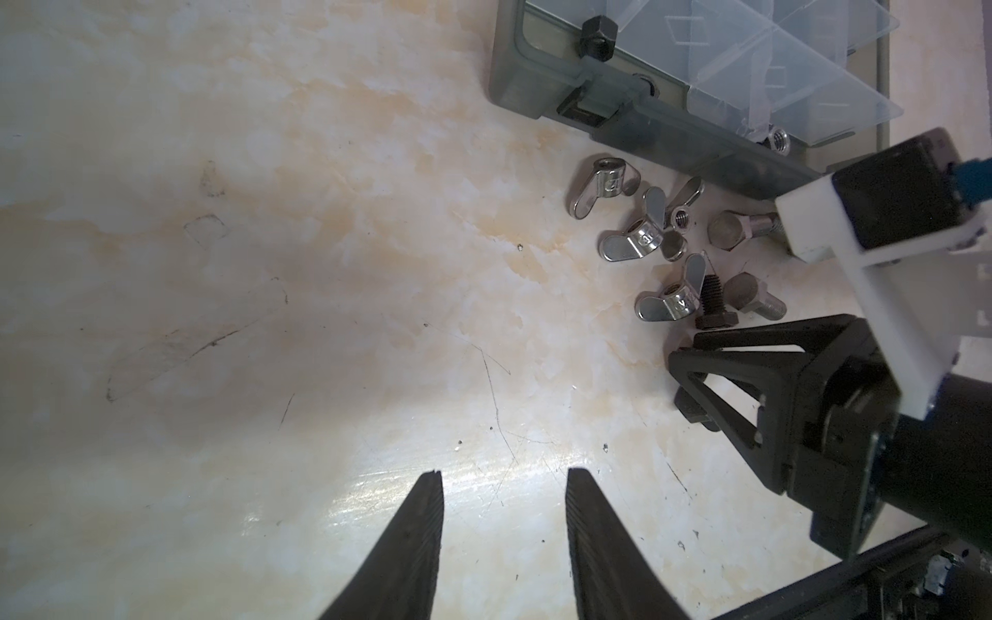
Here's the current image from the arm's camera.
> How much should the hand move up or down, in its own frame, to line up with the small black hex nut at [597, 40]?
up by 4.8 inches
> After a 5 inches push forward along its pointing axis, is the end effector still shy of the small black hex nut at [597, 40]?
yes
